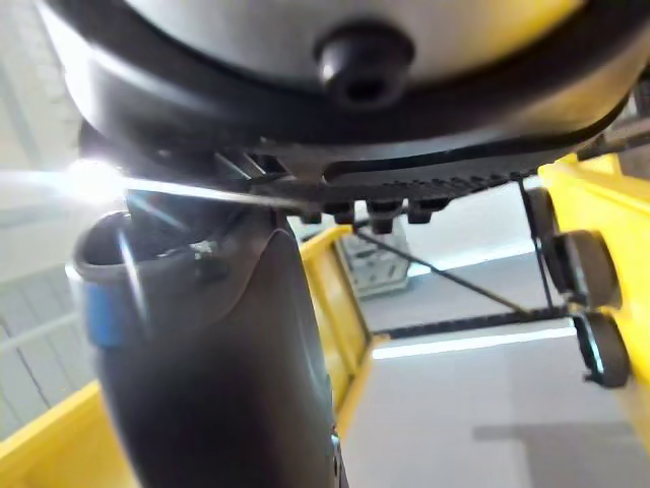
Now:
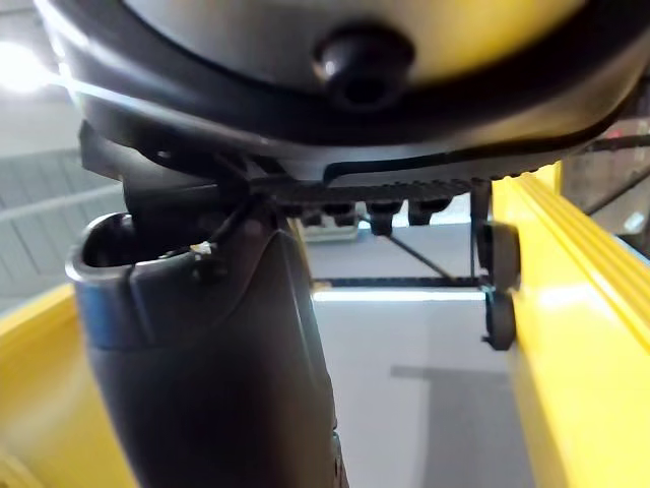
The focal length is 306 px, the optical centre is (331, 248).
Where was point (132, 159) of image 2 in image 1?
moved
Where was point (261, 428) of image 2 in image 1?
on the gripper
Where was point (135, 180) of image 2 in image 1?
moved
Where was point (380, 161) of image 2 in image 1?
on the gripper
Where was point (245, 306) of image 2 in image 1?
on the gripper
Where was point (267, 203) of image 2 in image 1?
on the gripper
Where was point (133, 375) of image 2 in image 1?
on the gripper
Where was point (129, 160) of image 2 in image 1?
moved
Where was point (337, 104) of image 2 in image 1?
on the gripper
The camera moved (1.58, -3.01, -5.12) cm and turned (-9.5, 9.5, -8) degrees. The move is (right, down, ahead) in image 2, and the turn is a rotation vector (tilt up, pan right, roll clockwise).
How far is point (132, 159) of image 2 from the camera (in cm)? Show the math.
In image 1: it moved, so can't triangulate
Depth ≈ 6.9 cm
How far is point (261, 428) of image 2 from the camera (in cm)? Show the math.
In image 1: it moves with the camera, so can't triangulate
Depth ≈ 6.4 cm
